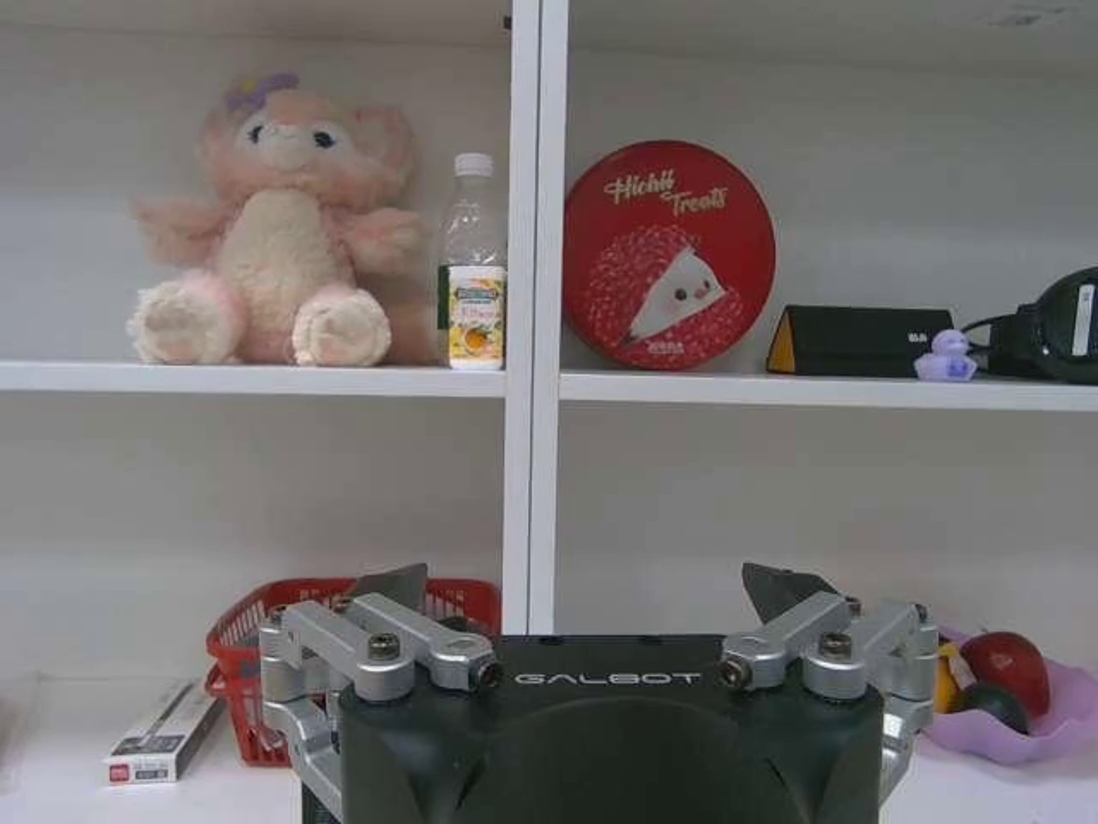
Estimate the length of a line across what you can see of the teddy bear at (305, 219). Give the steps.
Physical span ~ 24.3 cm
Endpoints: (136, 217), (421, 222)
Apparent span = sqrt((421 - 136)**2 + (222 - 217)**2) = 285 px
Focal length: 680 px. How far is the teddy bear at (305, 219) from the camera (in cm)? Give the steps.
Distance from the camera = focal length * physical span / apparent span = 680 * 24.3 / 285 = 58.0 cm
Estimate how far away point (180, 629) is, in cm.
72.3
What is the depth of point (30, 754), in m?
0.590
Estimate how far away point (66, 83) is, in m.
0.662
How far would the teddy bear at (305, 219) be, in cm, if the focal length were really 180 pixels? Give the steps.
Distance from the camera = focal length * physical span / apparent span = 180 * 24.3 / 285 = 15.3 cm
